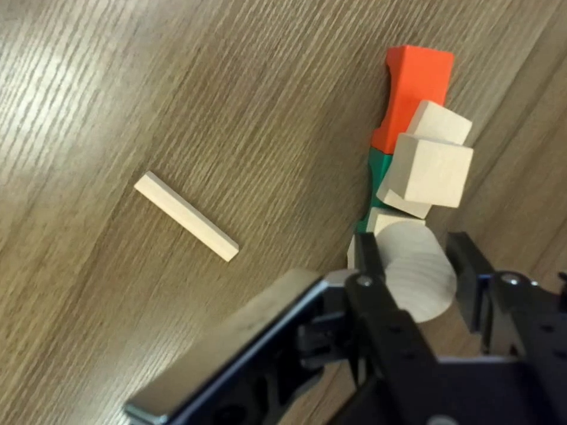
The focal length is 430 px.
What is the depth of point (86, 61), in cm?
23.4
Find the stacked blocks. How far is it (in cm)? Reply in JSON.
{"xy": [435, 173], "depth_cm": 21.3}
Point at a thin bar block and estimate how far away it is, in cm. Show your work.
Pixel: (186, 216)
Endpoints: (140, 178), (235, 255)
Size in pixels = √((235 − 140)² + (255 − 178)²) = 122 px
True size ≈ 7.1 cm
Distance from the camera = focal length × true size ÷ size in pixels = 430 × 7.1 ÷ 122 = 25.0 cm
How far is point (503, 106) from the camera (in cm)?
29.9
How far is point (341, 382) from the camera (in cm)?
34.5
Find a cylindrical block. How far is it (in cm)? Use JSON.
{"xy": [419, 286], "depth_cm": 16.0}
